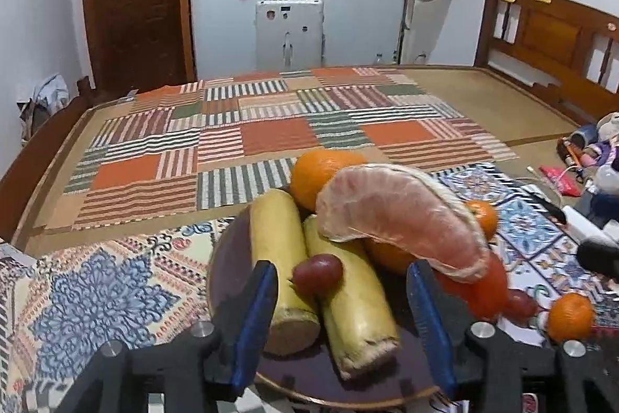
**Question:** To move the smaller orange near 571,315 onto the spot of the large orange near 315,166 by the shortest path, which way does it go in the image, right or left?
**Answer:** Left

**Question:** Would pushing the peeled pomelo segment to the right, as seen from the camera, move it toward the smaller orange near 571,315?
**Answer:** Yes

